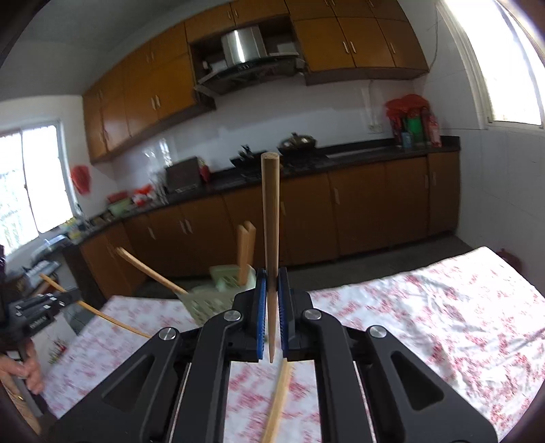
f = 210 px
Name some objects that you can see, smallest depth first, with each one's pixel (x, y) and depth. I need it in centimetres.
light green plastic holder: [203, 302]; 30.9 cm
brown wooden cabinet: [444, 168]; 117.1 cm
stainless steel range hood: [248, 61]; 118.2 cm
brown wooden cabinet: [407, 181]; 126.6 cm
brown wooden cabinet: [172, 82]; 136.7 cm
brown wooden cabinet: [361, 203]; 137.3 cm
brown wooden cabinet: [306, 210]; 143.8 cm
brown wooden cabinet: [116, 131]; 156.3 cm
brown wooden cabinet: [211, 237]; 159.6 cm

